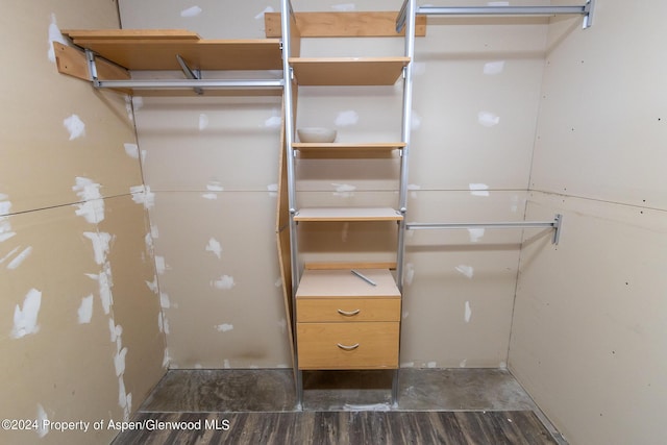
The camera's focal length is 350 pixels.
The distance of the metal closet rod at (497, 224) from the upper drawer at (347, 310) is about 1.1 metres.
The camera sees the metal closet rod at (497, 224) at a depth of 2.2 metres.
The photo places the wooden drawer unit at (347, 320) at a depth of 2.0 metres.
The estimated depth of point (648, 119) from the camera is 1.6 metres.
